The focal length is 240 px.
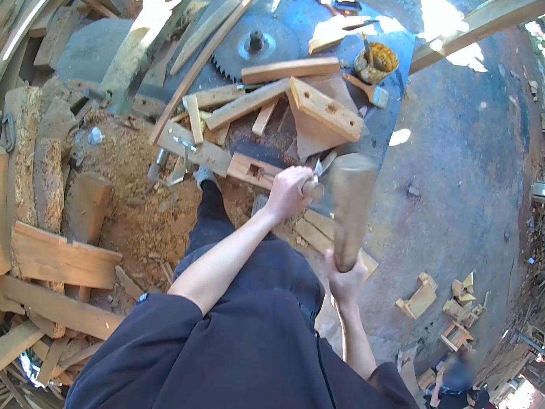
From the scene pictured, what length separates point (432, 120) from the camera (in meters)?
1.436

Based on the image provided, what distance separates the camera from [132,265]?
1434 mm

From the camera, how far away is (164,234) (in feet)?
4.621

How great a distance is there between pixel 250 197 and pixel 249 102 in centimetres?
83.2

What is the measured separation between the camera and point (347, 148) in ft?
2.313

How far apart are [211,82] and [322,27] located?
42.5 cm

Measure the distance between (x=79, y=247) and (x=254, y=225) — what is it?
4.361 ft

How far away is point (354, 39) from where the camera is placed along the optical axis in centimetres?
66.5

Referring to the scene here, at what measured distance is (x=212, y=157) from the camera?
2.221 ft

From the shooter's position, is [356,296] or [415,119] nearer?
[356,296]

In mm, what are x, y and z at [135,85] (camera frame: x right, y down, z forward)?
(-318, -283, 455)

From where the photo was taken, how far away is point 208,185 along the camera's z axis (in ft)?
4.244

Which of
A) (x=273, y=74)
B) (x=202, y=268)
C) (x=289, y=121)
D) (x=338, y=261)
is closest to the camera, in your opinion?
(x=202, y=268)

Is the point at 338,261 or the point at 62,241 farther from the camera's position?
the point at 62,241

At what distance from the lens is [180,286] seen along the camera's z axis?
0.380m

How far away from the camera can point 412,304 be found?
143.8 centimetres

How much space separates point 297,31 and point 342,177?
63.3 centimetres

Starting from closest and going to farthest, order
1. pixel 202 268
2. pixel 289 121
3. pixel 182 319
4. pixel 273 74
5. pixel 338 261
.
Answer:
pixel 182 319, pixel 202 268, pixel 338 261, pixel 273 74, pixel 289 121

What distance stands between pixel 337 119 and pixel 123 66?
1.868ft

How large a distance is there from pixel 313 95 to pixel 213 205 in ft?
2.110

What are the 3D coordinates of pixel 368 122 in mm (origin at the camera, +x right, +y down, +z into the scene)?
(313, -262, 707)

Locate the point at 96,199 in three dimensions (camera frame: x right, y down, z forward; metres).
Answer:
(-1.068, -0.036, 1.194)
